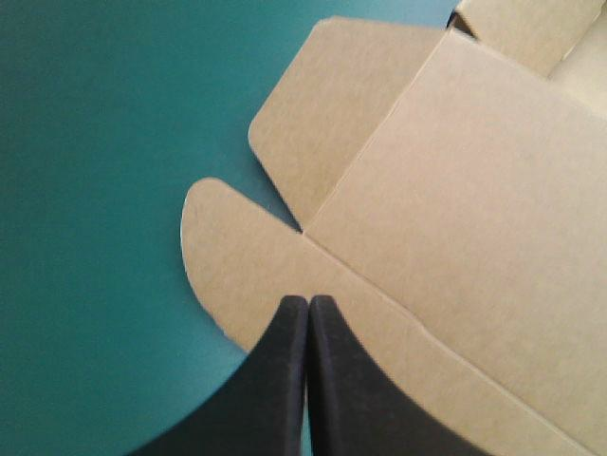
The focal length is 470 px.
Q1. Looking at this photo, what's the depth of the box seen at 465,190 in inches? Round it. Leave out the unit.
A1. 11

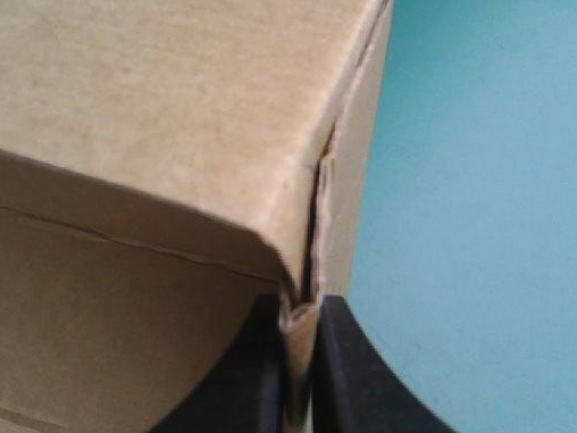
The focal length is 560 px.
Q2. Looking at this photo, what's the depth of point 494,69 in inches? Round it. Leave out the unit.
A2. 14

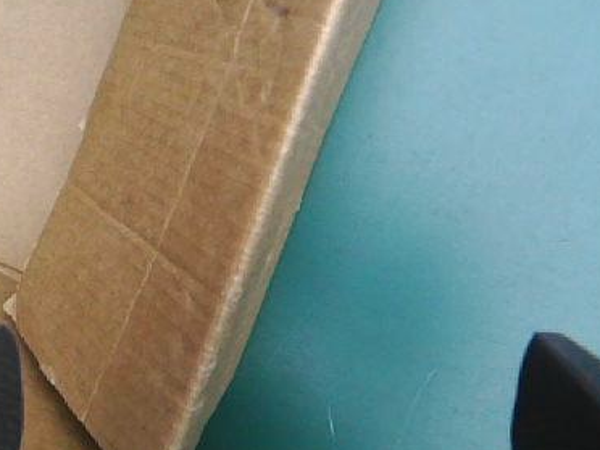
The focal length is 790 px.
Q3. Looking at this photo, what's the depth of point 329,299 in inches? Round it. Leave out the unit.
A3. 11

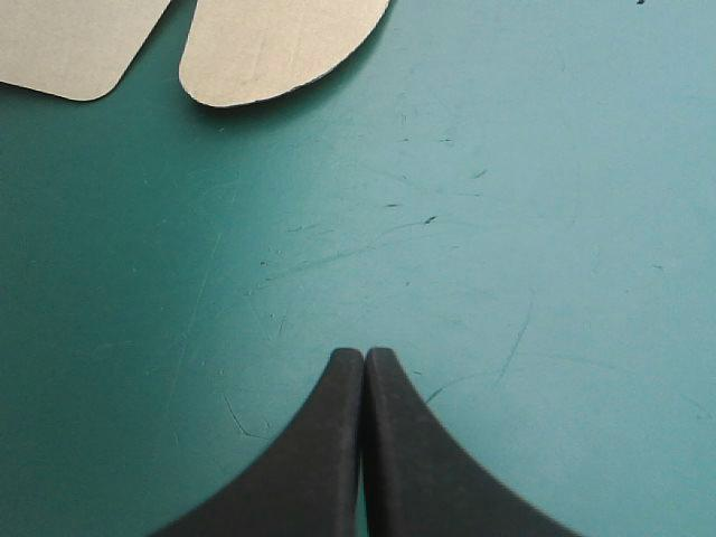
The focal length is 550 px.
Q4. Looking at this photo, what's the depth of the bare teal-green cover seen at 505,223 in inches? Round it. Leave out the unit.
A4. 10

